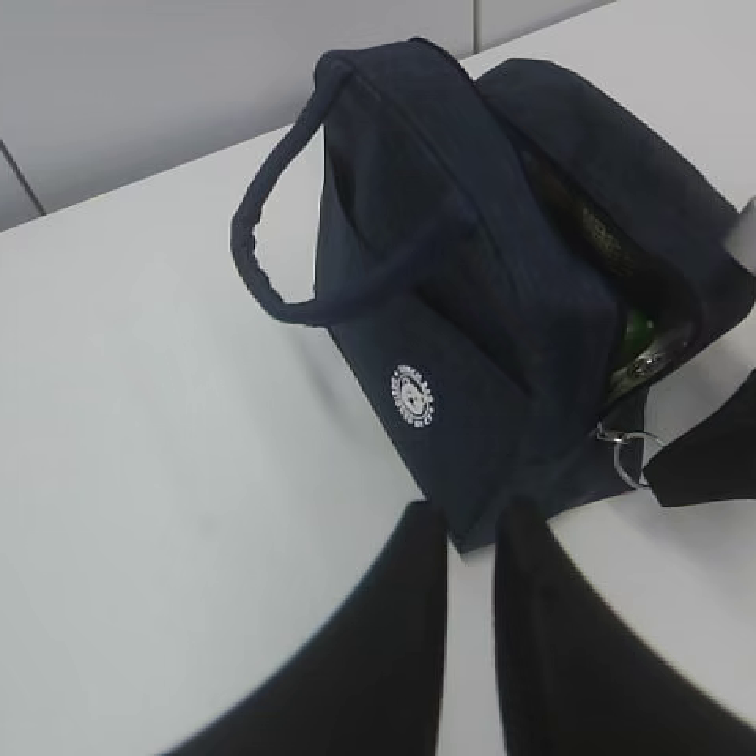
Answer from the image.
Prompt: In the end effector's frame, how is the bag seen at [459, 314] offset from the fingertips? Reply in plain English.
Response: The gripper should go 0.3 cm left, 2.8 cm down and 21.9 cm forward.

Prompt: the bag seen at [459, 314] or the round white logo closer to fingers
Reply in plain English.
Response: The answer is the bag.

